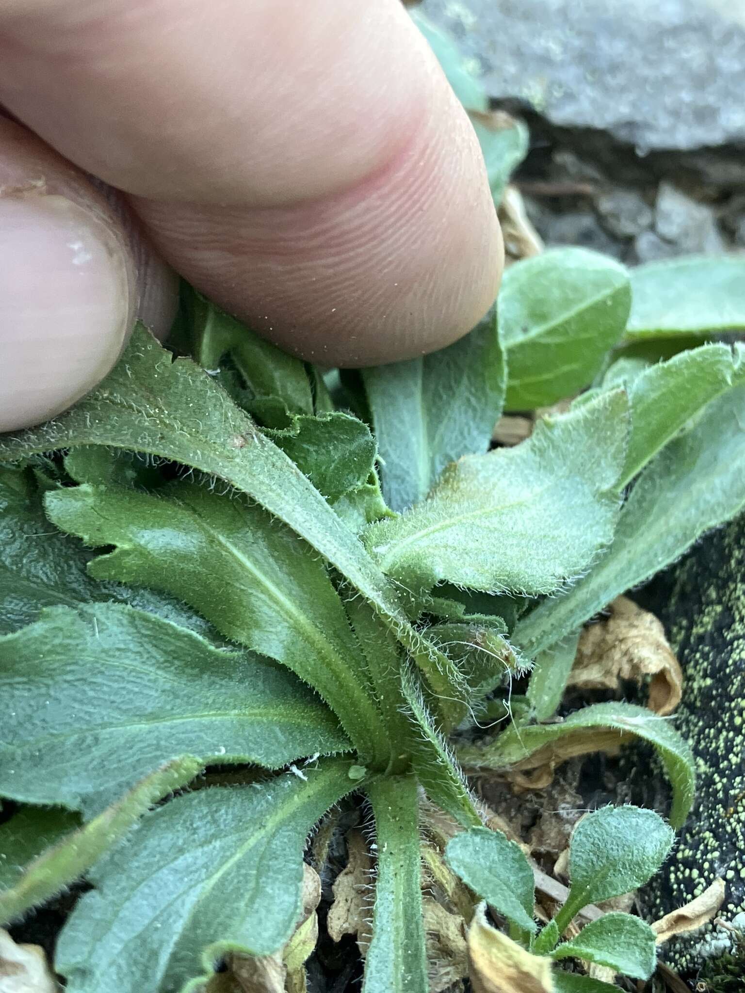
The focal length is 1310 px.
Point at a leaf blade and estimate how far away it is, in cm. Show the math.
Location: (560, 323)
Edges: (521, 408), (592, 251)
Size in pixels = √((592 − 521)² + (408 − 251)²) = 172 px
True size ≈ 1.1 cm
Depth = focal length × true size ÷ size in pixels = 1310 × 1.1 ÷ 172 = 8.4 cm
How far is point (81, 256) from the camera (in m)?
0.065
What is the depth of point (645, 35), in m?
0.111
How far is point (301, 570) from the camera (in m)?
0.070
